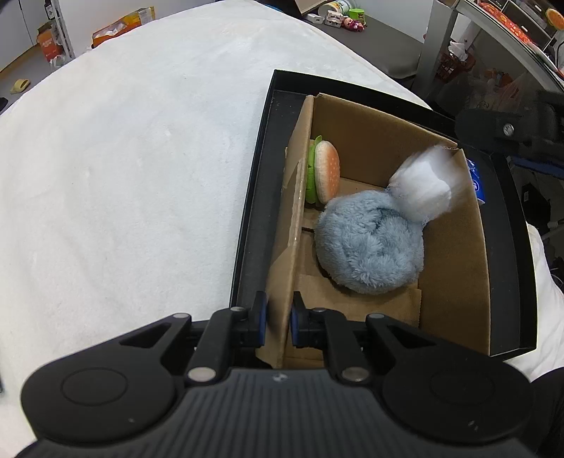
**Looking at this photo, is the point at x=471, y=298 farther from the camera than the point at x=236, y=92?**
No.

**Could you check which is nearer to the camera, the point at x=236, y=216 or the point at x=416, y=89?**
point at x=236, y=216

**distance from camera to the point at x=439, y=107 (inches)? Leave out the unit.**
27.5

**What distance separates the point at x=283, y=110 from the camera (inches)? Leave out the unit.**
11.9

